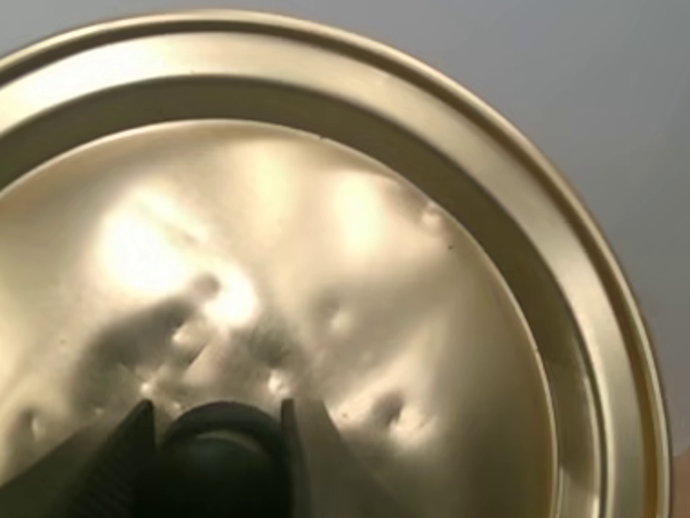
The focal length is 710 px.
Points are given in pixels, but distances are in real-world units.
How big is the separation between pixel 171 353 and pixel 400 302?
0.153 ft

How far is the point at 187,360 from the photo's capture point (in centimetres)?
13.8

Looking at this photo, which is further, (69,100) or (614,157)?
(614,157)

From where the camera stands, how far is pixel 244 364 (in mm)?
140

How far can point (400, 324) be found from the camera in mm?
144

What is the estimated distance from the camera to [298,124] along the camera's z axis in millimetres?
143

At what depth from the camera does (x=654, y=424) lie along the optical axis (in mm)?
135

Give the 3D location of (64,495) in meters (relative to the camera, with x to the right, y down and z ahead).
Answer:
(-0.035, 0.029, 0.086)

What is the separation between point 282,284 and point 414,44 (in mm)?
247

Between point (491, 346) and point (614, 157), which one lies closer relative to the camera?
point (491, 346)

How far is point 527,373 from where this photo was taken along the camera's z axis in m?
0.146

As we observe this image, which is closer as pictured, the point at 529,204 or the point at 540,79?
the point at 529,204

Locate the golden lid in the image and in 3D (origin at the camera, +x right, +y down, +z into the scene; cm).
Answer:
(425, 289), at (1.6, 0.6, 14.5)

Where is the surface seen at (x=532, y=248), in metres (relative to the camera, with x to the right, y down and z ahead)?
(0.036, -0.002, 0.140)

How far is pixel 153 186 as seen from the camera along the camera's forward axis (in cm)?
14.0

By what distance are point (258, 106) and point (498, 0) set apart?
10.34 inches

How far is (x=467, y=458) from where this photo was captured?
14.4cm

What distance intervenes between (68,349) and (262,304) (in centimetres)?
3.9
